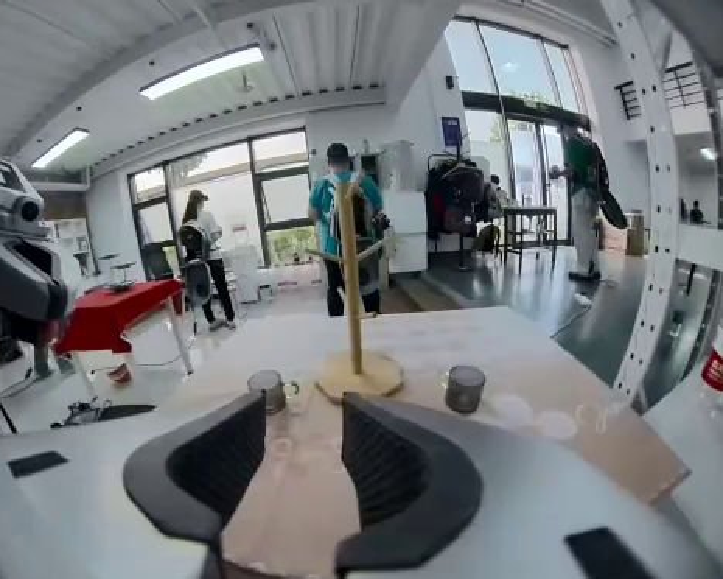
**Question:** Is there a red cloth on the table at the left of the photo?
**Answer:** Yes, a red cloth covers that table.

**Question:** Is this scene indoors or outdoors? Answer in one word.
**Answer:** Indoors

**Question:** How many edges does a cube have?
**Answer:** A cube has twelve edges.

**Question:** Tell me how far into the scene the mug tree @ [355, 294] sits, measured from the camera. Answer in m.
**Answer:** Approximately 0.375 m

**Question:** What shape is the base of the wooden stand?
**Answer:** Flat and octagonal

